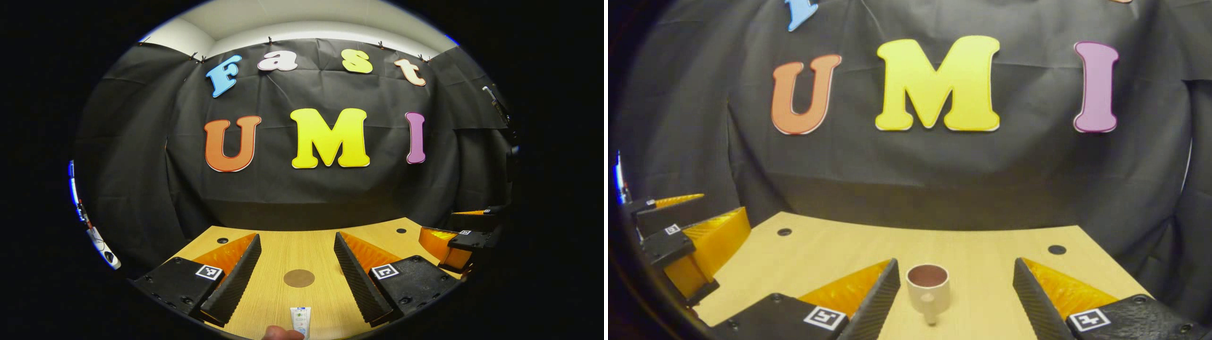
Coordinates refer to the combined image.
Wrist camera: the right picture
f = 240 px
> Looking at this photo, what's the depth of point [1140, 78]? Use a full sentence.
From where the picture was taken, point [1140, 78] is about 41.5 cm away.
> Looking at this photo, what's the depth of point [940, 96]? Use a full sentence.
From where the picture was taken, point [940, 96] is about 59.9 cm away.
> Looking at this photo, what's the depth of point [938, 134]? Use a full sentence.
From where the picture was taken, point [938, 134] is about 62.2 cm away.
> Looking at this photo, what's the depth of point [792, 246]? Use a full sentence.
From where the picture was taken, point [792, 246] is about 61.7 cm away.
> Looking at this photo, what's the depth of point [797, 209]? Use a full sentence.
From where the picture was taken, point [797, 209] is about 79.8 cm away.
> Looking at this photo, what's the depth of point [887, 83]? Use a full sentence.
From where the picture was taken, point [887, 83] is about 63.4 cm away.
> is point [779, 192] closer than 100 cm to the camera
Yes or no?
yes
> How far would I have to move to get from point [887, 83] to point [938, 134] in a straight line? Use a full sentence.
The real-world distance between point [887, 83] and point [938, 134] is approximately 21.9 cm.
